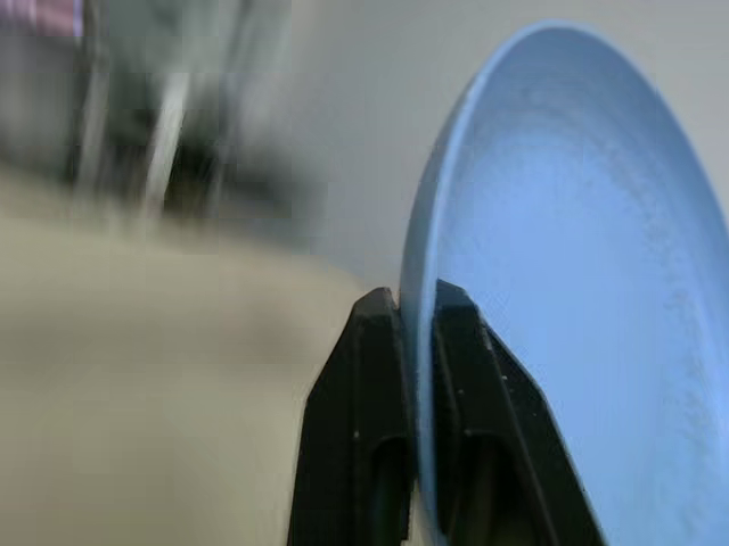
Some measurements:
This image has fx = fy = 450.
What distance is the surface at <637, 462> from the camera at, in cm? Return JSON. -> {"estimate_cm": 15.8}
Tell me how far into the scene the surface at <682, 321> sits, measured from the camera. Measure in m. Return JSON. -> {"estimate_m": 0.188}
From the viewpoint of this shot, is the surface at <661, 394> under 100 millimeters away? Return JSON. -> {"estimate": false}
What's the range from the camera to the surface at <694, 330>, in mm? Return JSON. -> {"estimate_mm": 190}
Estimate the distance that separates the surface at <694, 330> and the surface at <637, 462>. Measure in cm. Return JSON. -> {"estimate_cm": 7.0}
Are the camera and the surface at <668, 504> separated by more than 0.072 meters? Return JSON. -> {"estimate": true}
